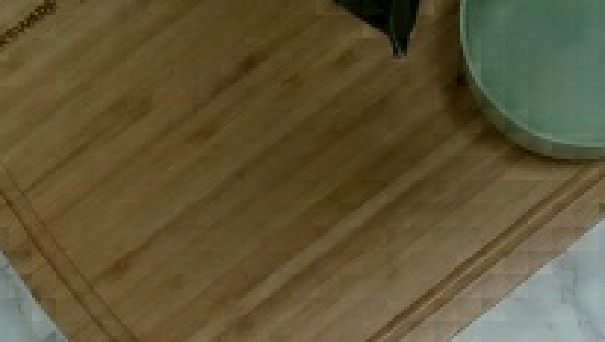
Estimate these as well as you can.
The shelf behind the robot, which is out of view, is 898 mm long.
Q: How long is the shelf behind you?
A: 898 mm
Q: need distance the pale green bowl near 574,19 to the cutting board near 213,196
(in centimetres)
A: 19.3 cm.
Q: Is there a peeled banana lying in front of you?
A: No, there is no peeled banana in view.
Q: I want to know how far point 163,260 is from the camera. (in centimetres)
A: 44.3 cm.
Q: How far into the scene is point 270,328, counting from the camera? (in centimetres)
A: 43.1 cm.
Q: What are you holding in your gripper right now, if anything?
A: I can't see my gripper holding anything in this view.
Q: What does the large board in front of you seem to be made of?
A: It seems to be made of wood or bamboo.
